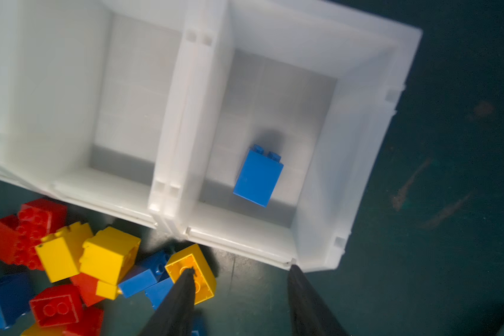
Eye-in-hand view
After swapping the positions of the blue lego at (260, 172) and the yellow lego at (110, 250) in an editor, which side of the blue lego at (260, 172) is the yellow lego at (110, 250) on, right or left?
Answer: right
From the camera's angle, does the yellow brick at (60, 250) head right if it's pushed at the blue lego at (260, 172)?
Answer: yes
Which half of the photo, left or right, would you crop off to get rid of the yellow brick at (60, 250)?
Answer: left
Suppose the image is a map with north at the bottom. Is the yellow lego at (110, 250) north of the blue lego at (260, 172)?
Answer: yes
